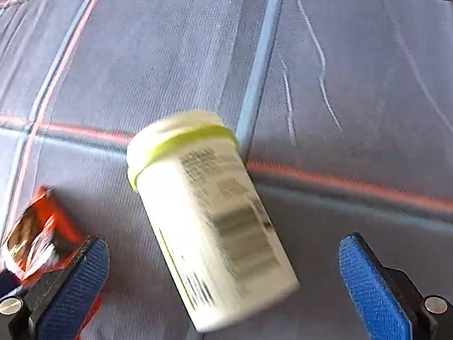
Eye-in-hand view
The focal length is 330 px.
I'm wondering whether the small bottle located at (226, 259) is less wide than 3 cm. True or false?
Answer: false
